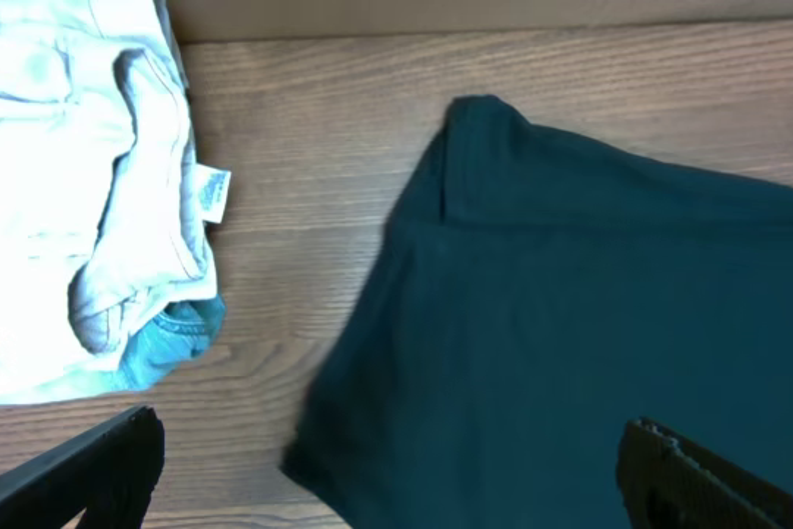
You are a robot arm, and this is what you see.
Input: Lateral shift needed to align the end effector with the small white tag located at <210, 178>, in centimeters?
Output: 12.6 centimeters left
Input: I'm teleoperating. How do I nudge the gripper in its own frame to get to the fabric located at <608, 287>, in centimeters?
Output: 17.5 centimeters right; 11.4 centimeters down; 27.0 centimeters forward
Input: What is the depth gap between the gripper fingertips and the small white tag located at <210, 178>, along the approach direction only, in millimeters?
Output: 251 millimeters
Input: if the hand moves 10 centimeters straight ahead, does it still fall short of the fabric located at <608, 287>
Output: yes
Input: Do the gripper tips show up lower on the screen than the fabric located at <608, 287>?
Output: yes
